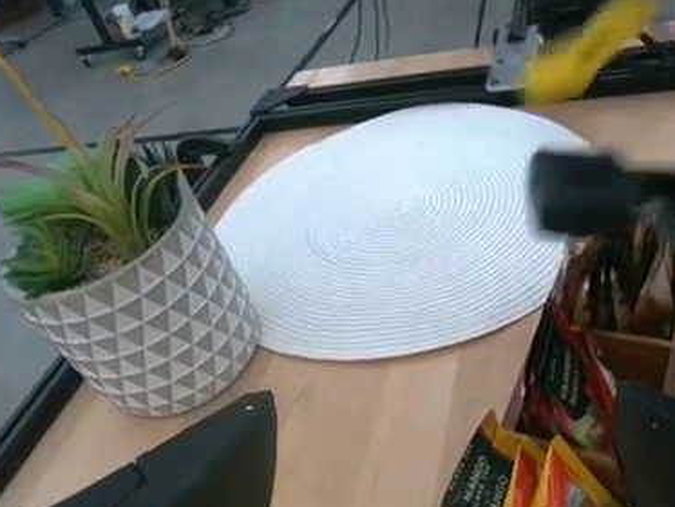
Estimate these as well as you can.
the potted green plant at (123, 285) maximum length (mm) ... 179
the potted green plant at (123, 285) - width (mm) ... 119
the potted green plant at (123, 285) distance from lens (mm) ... 342
